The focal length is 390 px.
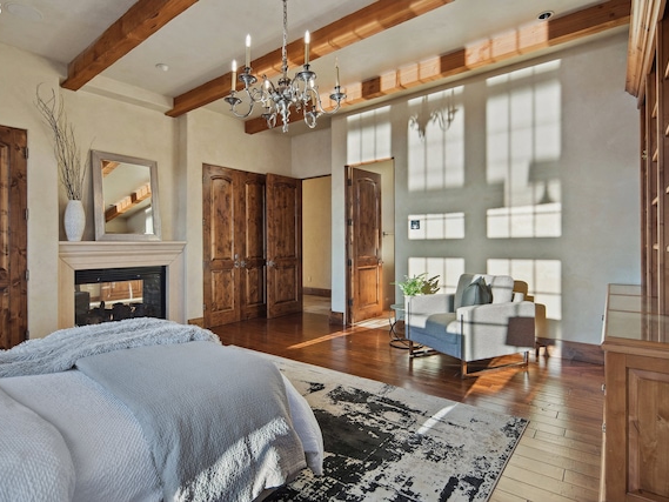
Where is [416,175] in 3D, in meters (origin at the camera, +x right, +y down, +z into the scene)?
(1.06, -0.97, 5.03)

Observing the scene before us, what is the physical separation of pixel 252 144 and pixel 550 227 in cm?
445

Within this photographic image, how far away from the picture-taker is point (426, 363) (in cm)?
380

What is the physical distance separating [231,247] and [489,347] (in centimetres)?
396

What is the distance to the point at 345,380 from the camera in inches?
130

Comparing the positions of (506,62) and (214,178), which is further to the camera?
(214,178)

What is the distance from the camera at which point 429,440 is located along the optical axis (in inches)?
91.4

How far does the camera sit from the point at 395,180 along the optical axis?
17.2 ft

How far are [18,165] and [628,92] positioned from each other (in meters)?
5.95

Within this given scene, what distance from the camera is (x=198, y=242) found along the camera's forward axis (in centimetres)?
546

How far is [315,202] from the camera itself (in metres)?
9.22

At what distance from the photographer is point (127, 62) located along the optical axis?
4.20 meters

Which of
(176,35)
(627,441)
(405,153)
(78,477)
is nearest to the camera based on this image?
(78,477)

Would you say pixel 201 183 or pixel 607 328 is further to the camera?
pixel 201 183

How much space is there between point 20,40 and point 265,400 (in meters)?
4.35

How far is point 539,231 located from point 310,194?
19.4ft

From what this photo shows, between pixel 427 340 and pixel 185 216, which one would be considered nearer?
pixel 427 340

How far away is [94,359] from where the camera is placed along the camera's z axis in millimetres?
1744

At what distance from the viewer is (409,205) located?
5.11 meters

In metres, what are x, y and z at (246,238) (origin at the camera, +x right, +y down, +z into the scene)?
(-1.42, -0.21, 6.16)

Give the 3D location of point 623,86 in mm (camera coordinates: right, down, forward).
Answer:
(2694, -1537, 3691)

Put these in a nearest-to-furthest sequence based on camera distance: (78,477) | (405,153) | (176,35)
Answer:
(78,477)
(176,35)
(405,153)

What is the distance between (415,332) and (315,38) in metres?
2.93
